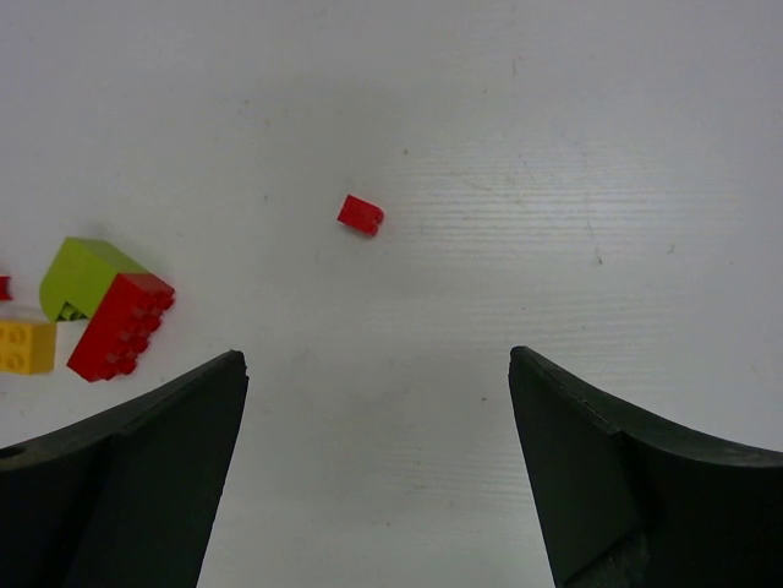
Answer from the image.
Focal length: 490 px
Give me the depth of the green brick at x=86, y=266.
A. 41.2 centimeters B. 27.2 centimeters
B. 27.2 centimeters
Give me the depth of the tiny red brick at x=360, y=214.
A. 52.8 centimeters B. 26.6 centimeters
B. 26.6 centimeters
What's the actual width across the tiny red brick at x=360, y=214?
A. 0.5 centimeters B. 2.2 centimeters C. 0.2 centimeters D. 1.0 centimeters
B. 2.2 centimeters
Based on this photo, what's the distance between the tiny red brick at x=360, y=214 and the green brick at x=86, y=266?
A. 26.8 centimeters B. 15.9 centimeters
B. 15.9 centimeters
